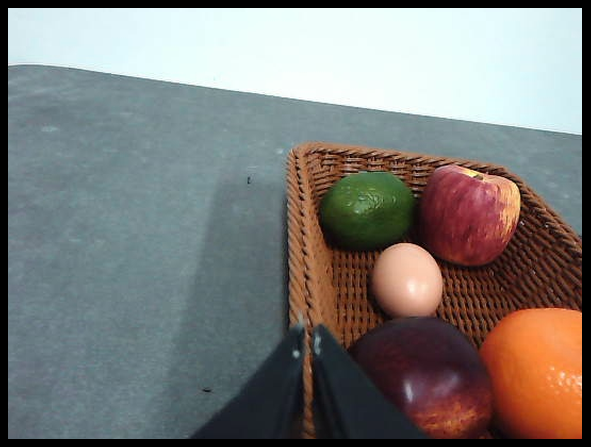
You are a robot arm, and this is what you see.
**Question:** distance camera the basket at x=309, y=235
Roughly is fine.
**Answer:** 279 millimeters, roughly.

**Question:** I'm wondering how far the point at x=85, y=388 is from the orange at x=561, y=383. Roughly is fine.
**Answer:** Around 224 millimeters, point to point.

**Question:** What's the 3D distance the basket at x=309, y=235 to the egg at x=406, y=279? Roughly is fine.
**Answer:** That's roughly 64 millimeters.

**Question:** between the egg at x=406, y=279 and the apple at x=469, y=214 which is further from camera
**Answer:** the apple

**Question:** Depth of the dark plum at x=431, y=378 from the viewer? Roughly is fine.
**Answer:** Roughly 194 millimeters.

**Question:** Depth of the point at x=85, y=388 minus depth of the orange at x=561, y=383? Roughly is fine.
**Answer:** By about 45 millimeters.

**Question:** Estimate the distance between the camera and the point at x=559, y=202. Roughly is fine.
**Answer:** Its depth is about 527 millimeters.

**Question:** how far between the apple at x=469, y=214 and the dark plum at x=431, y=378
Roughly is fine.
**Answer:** Best guess: 168 millimeters.

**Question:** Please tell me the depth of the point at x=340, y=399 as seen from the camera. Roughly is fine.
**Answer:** Close to 88 millimeters.

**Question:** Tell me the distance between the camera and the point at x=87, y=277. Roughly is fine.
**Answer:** Its depth is about 321 millimeters.

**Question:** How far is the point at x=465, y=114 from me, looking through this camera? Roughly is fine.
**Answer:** Somewhere near 736 millimeters.

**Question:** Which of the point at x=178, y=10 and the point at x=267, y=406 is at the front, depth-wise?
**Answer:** The point at x=267, y=406.

